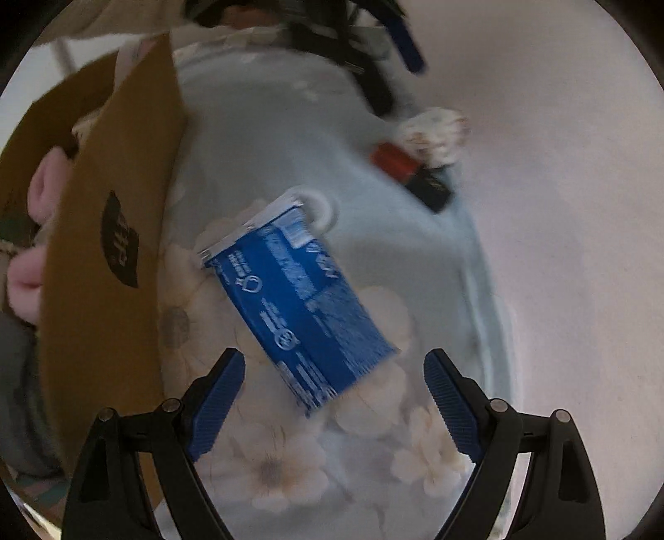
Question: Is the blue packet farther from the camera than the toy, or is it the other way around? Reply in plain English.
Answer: The toy is further away.

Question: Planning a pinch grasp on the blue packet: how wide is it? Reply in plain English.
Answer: It's about 59 millimeters across.

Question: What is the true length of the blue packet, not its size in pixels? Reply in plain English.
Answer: Around 108 millimeters, longest side.

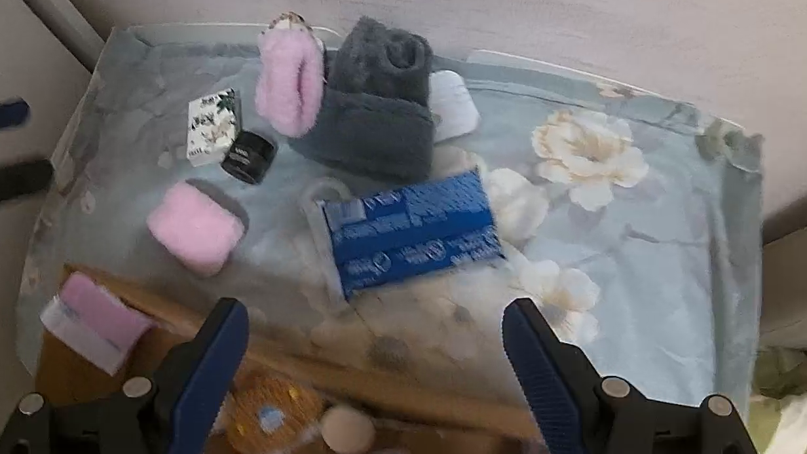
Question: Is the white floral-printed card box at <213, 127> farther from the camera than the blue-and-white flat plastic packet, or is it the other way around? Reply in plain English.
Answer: The white floral-printed card box is further away.

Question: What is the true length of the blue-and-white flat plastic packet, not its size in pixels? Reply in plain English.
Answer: Around 115 millimeters, longest side.

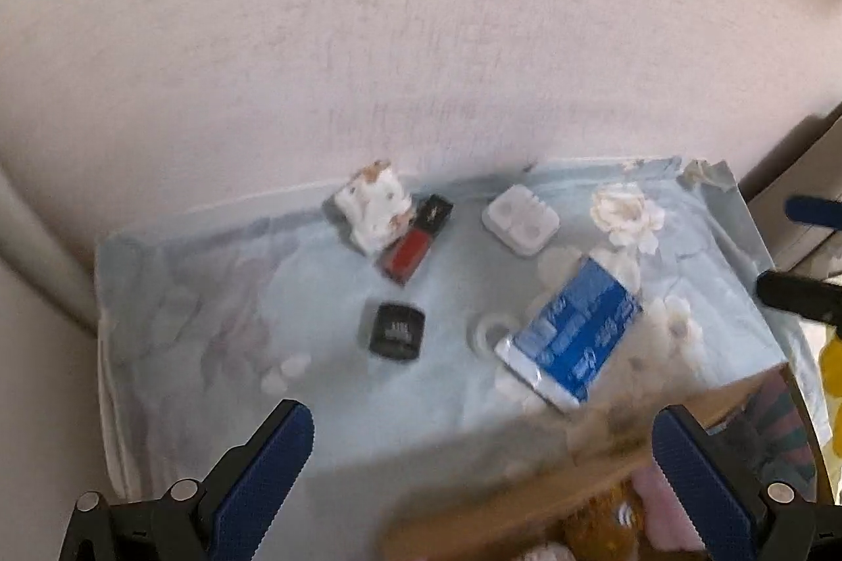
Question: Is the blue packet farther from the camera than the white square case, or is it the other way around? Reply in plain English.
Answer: The white square case is further away.

